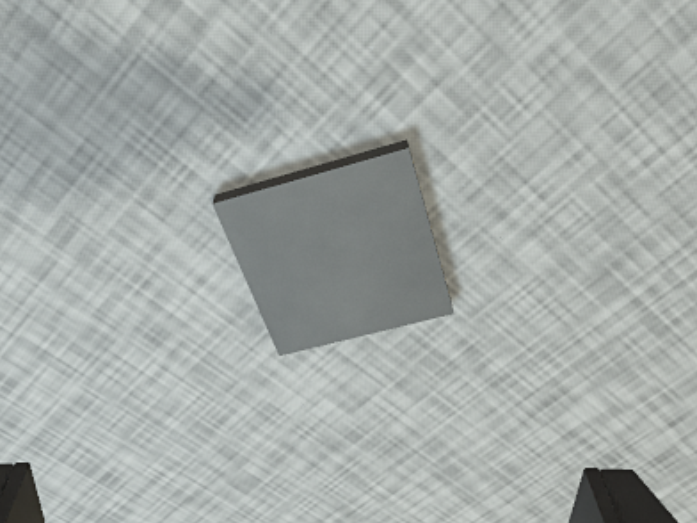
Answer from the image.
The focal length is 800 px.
Measured at the fingertips, my distance to the tile is 277 millimeters.
The axial distance from the jaws to the point at (329, 0) is 265 millimeters.
The gripper's remaining advance to be level with the point at (18, 214) is 269 millimeters.
The lateral move that lines the hand up with the point at (18, 214) is 148 millimeters to the left.
